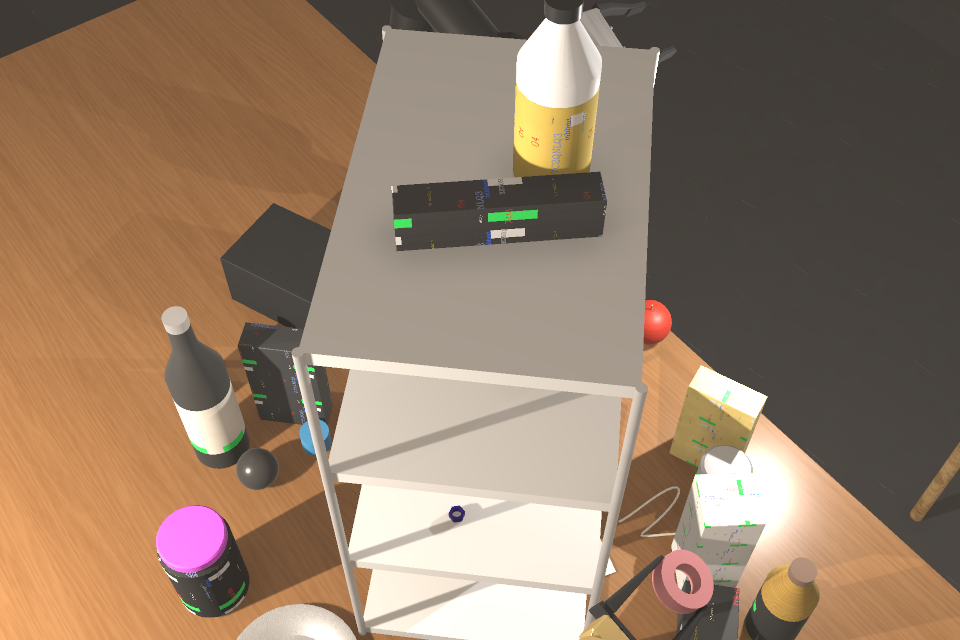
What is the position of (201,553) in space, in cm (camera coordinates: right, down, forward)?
(-32.5, 27.3, 125.7)

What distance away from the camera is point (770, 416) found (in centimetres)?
251.0

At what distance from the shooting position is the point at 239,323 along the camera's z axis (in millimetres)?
1643

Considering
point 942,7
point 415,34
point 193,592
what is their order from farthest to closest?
1. point 942,7
2. point 193,592
3. point 415,34

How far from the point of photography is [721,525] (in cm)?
122.7

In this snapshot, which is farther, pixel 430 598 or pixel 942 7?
pixel 942 7

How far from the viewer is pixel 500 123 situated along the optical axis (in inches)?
40.36

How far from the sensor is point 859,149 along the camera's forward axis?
9.975ft

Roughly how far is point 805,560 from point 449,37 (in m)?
0.697

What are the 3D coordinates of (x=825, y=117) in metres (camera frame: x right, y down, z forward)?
(1.001, -0.587, 3.119)

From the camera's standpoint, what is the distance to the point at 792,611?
1.233 m

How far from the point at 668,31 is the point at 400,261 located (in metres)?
2.655

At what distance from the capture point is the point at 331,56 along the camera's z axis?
2.017 metres

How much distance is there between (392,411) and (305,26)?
1.226 metres

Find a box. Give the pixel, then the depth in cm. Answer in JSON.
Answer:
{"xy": [498, 211], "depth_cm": 90.0}

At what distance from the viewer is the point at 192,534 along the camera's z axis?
127.1 centimetres

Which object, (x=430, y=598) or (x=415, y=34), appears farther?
(x=430, y=598)

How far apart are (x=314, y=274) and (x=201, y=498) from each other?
0.355 metres

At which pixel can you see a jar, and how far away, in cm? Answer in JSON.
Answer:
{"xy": [202, 561], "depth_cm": 125.1}
